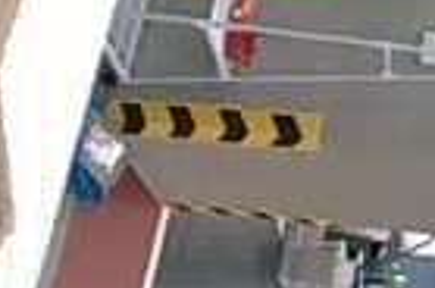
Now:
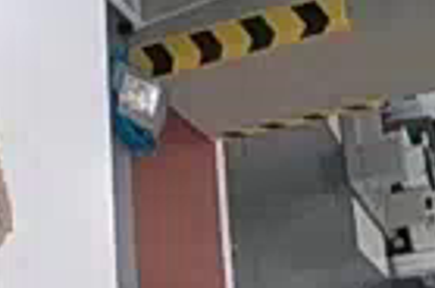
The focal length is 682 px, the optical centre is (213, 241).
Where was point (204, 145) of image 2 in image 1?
[151, 210]
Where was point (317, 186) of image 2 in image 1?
[248, 275]
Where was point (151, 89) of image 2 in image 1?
[115, 145]
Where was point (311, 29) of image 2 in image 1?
[283, 140]
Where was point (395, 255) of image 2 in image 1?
out of view
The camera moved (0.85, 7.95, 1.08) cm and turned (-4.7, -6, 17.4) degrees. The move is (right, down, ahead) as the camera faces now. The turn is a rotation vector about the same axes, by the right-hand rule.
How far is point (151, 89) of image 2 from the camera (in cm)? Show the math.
Same point in image 1: (115, 145)
Lens distortion: small
Without the rotation = (115, 145) rotated by (4.7, 6, -17.4) degrees = (153, 113)
Parallax in y = 113 - 89 = 24 px
Pixels from centre = 113 - 241 = -128 px
Depth = (focal length * move down - pixels from centre * move ahead) / parallax = (682 * 7.95 - (-128) * 1.08) / 24 = (5421.9 - (-138.24)) / 24 = 5560.14 / 24 = 231.7 cm
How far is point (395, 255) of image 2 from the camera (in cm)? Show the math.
Same point in image 1: out of view, so can't triangulate
Depth by eye: about 900.2 cm
